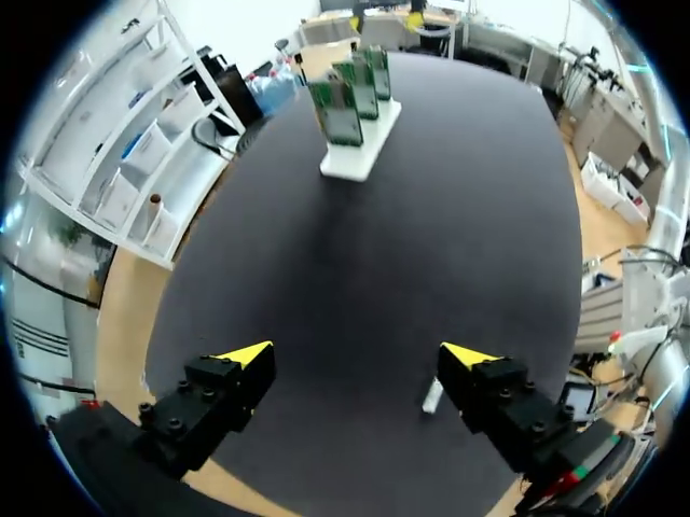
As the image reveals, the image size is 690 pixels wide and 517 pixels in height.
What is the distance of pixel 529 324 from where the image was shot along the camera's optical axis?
216 millimetres

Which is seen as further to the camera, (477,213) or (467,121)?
(467,121)

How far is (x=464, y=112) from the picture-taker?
358mm

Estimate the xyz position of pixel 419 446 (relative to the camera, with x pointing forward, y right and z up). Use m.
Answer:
(0.190, 0.074, -0.211)

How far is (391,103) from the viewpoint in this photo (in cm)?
36.1

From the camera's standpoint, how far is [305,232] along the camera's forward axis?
0.310 m

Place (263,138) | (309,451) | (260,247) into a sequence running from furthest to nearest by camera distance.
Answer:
1. (263,138)
2. (260,247)
3. (309,451)

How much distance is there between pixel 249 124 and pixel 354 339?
2048 millimetres

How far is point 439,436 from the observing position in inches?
7.48

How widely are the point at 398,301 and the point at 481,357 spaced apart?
0.578 feet

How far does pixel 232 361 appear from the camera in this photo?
0.240 ft

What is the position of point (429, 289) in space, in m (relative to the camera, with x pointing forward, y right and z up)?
(0.256, 0.087, -0.030)

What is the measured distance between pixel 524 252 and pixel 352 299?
0.243 m

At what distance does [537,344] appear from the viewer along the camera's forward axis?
204 millimetres

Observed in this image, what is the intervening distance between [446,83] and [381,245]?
19.67 inches

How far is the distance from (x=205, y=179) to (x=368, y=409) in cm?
170.3

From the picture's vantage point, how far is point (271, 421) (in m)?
0.223

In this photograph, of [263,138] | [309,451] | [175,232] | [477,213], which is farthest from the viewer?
[175,232]

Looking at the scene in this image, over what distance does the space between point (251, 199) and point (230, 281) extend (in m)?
0.146

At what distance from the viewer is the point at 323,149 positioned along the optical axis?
36.6 cm

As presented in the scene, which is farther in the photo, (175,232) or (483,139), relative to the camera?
(175,232)

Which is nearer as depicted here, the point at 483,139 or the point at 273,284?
the point at 273,284

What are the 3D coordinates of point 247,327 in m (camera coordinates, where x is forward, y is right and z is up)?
(0.272, -0.145, -0.087)
